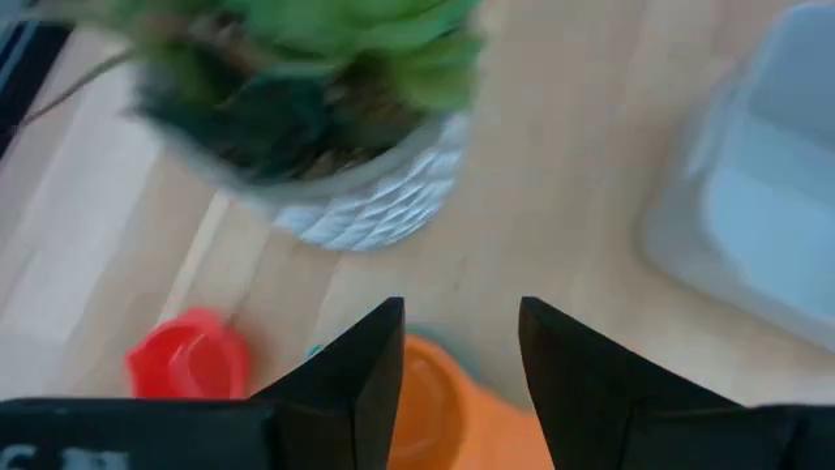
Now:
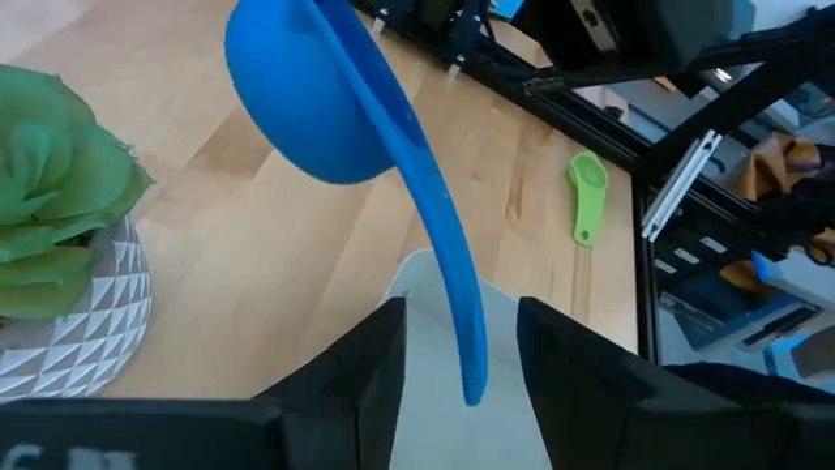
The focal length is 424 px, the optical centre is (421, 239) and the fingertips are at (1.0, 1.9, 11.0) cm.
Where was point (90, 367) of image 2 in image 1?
[392, 226]
